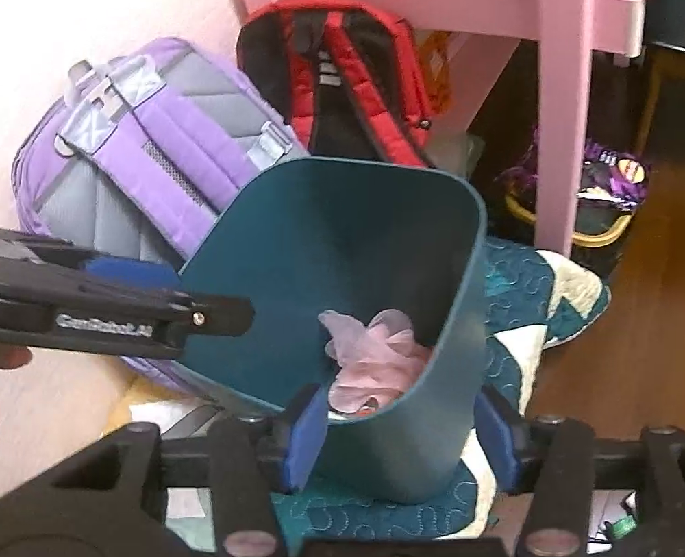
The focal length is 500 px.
[request] How far is pixel 638,129 from where the picture was taken? I need it in millimeters.
[reply] 1042 millimeters.
[request] Farther one, pixel 375,359 or pixel 677,357?
[reply] Pixel 677,357.
[request] How much farther off is pixel 683,176 than pixel 465,19? I need it in millimeters.
[reply] 578 millimeters.
[request] What's the depth of pixel 131,486 in this frame? I need it in millimeters.
[reply] 70 millimeters.
[request] In this picture, how far from the camera is pixel 108,222? I need it in millimeters.
[reply] 494 millimeters.
